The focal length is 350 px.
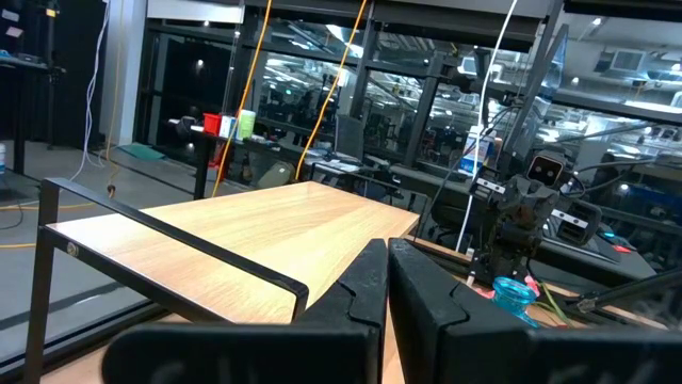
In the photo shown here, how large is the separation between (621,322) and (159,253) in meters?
0.81

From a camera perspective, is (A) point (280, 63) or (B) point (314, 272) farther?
(A) point (280, 63)

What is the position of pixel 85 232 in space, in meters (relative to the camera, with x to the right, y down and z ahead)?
(-0.181, 0.026, 0.240)

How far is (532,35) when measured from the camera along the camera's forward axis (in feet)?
9.14

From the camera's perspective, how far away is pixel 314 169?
7.095 feet

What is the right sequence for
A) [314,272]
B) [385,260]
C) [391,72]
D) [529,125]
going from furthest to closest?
[391,72] > [529,125] > [314,272] > [385,260]

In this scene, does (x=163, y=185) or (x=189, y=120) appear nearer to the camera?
(x=189, y=120)

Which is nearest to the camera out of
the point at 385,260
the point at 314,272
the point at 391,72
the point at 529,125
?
the point at 385,260

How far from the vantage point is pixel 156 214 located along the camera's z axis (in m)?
0.29

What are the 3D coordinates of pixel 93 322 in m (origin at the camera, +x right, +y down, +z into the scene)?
(-0.239, 0.121, 0.325)

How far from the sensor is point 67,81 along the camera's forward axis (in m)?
3.33

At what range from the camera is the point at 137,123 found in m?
3.94

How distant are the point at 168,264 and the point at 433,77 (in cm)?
118.3

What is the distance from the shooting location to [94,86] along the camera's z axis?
350.5 cm

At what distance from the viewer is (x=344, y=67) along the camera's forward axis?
3429 mm

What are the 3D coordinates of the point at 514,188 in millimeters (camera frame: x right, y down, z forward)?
(279, -11, 563)

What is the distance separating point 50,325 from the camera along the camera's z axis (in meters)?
0.33

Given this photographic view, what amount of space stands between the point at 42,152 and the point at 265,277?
428.9 cm

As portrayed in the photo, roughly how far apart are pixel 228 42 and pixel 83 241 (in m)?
3.86

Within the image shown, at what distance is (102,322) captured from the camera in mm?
334

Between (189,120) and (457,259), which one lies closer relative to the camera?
(457,259)

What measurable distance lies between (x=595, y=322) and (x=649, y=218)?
9.399 feet

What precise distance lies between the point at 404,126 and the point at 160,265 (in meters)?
3.22
